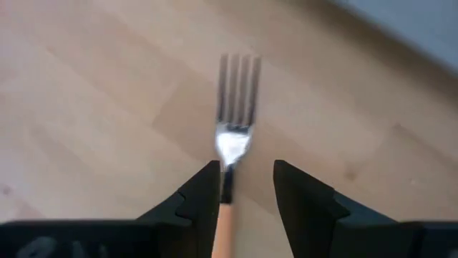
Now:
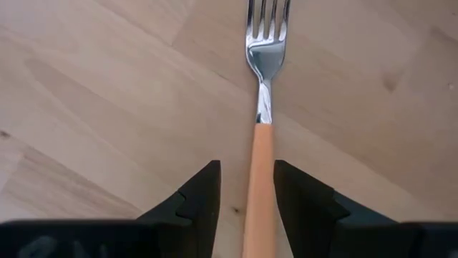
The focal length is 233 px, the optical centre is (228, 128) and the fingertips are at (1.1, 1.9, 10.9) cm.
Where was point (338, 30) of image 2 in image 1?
[304, 122]
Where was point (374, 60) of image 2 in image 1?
[337, 150]
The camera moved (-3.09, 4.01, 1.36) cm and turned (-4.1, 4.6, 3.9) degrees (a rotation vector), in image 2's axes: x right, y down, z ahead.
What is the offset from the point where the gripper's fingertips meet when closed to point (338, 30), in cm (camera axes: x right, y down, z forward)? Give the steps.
Same point in image 1: (304, 122)
Lens distortion: small
With the camera's turn undone = (304, 122) rotated by (4.1, -4.6, -3.9) degrees = (283, 101)
Parallax in y = 101 - 30 = 71 px
Pixels from centre = 101 - 128 = -27 px
Depth = (focal length × move down - pixels from centre × move ahead) / parallax = (233 × 4.01 - (-27) × 1.36) / 71 = (934.33 - (-36.72)) / 71 = 971.05 / 71 = 13.7 cm
Right of the camera = (x - centre x) × depth / focal length = (338 - 228) × 13.7 / 233 = 6.5 cm
Down from the camera = (y - centre y) × depth / focal length = (30 - 128) × 13.7 / 233 = -5.8 cm
Offset = (right, down, depth) - fingertips = (6.5, -5.8, 13.7) - (1.1, 1.9, 10.9) = (5.4, -7.7, 2.8) cm
Would closing now pinch that exact spot? no
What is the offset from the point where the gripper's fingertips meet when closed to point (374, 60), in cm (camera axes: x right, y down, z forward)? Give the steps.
Same point in image 1: (337, 150)
Lens distortion: small
With the camera's turn undone = (337, 150) rotated by (4.1, -4.6, -3.9) degrees = (315, 126)
Parallax in y = 126 - 60 = 66 px
Pixels from centre = 126 - 128 = -2 px
Depth = (focal length × move down - pixels from centre × move ahead) / parallax = (233 × 4.01 - (-2) × 1.36) / 66 = (934.33 - (-2.72)) / 66 = 937.05 / 66 = 14.2 cm
Right of the camera = (x - centre x) × depth / focal length = (374 - 228) × 14.2 / 233 = 8.9 cm
Down from the camera = (y - centre y) × depth / focal length = (60 - 128) × 14.2 / 233 = -4.1 cm
Offset = (right, down, depth) - fingertips = (8.9, -4.1, 14.2) - (1.1, 1.9, 10.9) = (7.8, -6.0, 3.3) cm
Would closing now pinch that exact spot? no
